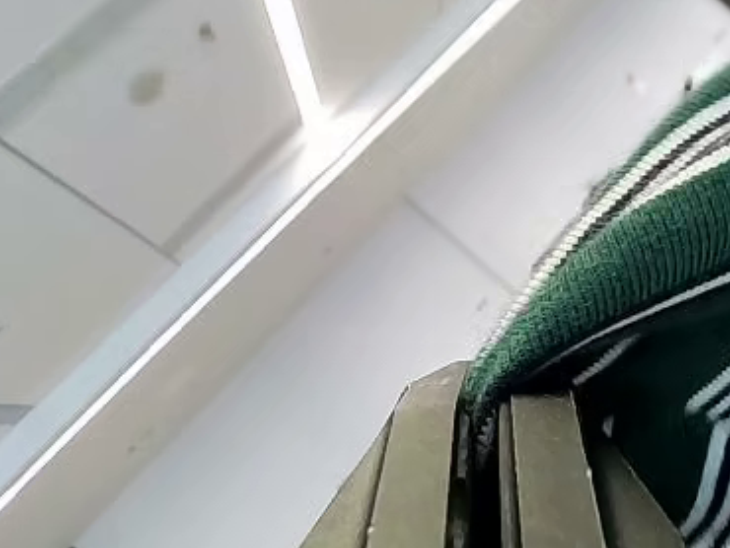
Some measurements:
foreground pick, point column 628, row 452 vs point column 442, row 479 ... point column 442, row 479
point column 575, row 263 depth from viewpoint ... 73 mm
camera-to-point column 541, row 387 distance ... 72 mm
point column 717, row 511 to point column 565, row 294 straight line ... 43 mm
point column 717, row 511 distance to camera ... 79 mm
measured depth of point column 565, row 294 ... 71 mm
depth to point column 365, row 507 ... 62 mm
